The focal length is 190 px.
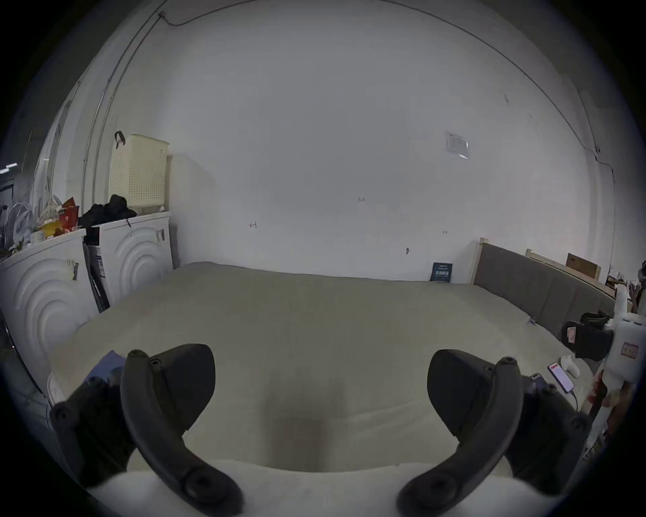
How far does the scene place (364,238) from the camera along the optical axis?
1130 millimetres

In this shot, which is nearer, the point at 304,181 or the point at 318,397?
the point at 318,397

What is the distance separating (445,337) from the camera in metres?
0.560

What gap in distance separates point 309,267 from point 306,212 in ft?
1.083

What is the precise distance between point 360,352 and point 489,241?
1.301m

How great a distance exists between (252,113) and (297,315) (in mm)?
1191

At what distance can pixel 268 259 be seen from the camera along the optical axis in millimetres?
1164

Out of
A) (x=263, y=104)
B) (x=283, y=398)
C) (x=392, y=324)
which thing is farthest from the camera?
(x=263, y=104)

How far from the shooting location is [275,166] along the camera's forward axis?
1016 millimetres

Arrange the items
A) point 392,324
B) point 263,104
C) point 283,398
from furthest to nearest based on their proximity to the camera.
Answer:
point 263,104
point 392,324
point 283,398

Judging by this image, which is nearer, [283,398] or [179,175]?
[283,398]

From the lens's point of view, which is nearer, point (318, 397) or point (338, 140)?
point (318, 397)

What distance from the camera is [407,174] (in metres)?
1.024

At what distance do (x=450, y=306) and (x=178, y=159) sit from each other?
191.0 cm

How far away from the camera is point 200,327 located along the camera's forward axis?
0.510 metres

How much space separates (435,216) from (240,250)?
50.67 inches

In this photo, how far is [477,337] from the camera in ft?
1.757

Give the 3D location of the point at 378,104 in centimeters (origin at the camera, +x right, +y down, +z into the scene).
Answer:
(34.2, -96.3, 89.7)

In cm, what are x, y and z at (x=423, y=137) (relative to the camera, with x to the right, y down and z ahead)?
(64.1, -77.8, 95.2)

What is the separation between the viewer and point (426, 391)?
353 mm

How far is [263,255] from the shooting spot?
1.158 metres

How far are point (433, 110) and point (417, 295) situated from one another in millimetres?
1221

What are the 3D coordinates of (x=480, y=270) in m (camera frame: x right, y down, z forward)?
(1.100, 0.078, 1.046)
